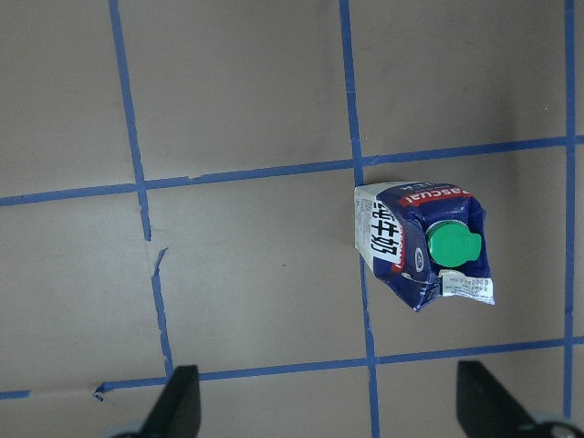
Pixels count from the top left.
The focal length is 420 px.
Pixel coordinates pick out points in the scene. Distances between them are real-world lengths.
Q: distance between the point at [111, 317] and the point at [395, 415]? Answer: 366mm
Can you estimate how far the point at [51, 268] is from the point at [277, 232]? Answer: 268mm
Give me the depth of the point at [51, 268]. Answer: 494mm
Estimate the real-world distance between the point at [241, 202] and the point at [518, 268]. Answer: 330mm
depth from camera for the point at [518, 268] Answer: 492mm
